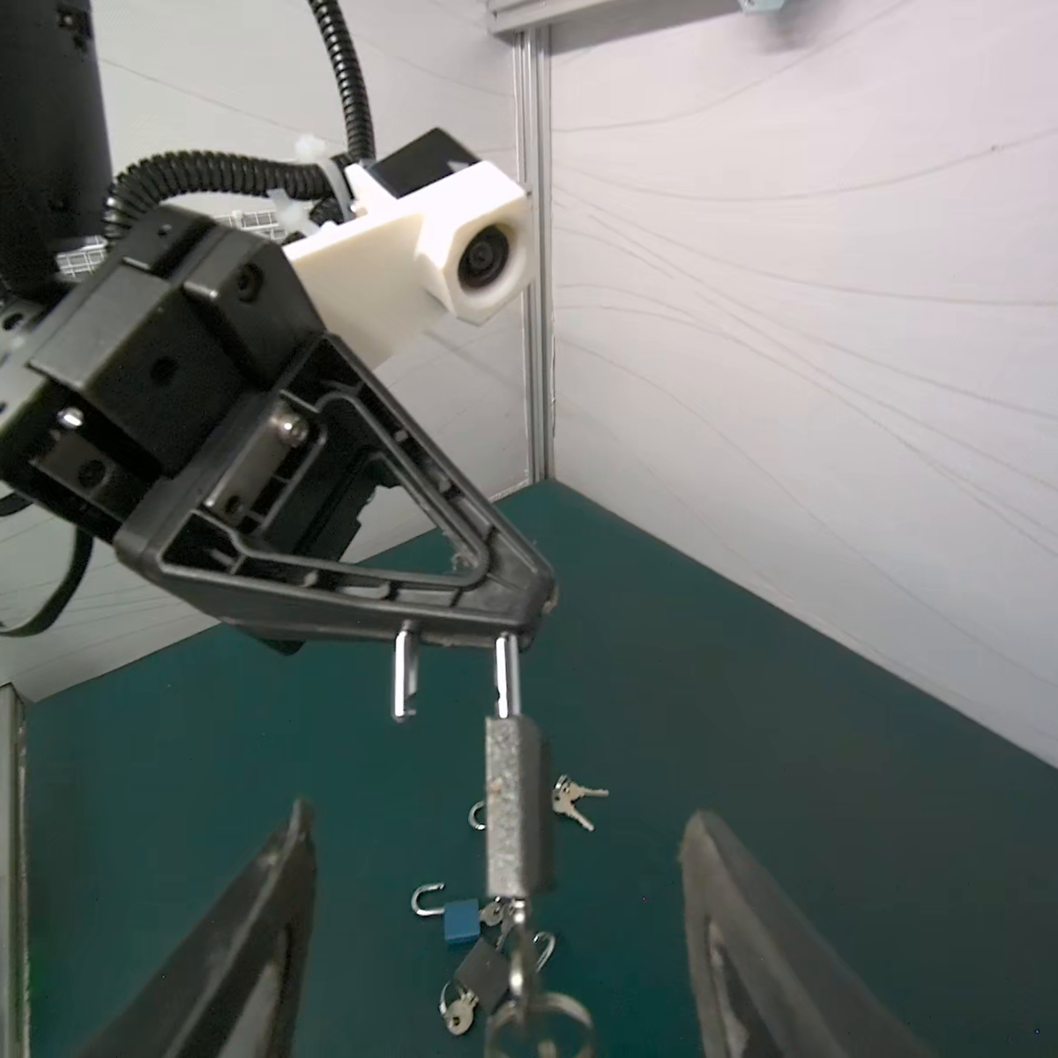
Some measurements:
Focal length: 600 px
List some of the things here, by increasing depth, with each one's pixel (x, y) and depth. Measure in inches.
- dark gray padlock: [518, 814]; 4.1 in
- silver key: [458, 1014]; 14.7 in
- dark gray padlock: [484, 972]; 15.2 in
- blue padlock: [461, 921]; 16.3 in

